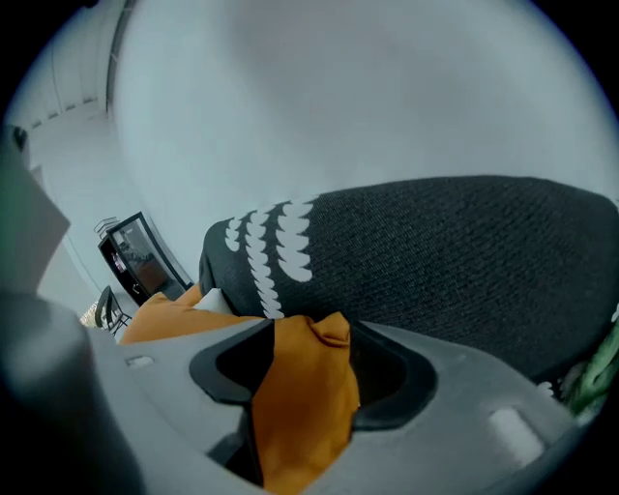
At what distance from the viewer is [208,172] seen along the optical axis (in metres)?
0.269

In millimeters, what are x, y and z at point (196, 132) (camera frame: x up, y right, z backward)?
(258, -257, -227)

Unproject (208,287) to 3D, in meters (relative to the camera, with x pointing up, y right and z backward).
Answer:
(-0.097, -0.244, -0.301)

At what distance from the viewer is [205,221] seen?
38.4 centimetres

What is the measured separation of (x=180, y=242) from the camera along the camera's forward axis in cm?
65.1

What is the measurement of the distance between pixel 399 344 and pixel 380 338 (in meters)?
0.012

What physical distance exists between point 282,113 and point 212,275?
33.7cm

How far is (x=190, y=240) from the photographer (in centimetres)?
54.6

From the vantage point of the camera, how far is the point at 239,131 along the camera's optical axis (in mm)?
185

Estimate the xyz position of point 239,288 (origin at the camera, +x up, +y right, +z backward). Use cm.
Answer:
(-7.2, -12.3, -23.3)

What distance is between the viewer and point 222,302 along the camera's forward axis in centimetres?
25.9

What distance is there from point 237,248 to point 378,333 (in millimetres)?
218

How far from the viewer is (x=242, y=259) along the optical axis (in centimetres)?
21.5

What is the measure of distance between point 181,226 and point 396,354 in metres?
0.791

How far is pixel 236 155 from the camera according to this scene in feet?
0.699

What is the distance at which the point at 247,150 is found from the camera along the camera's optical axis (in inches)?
7.84
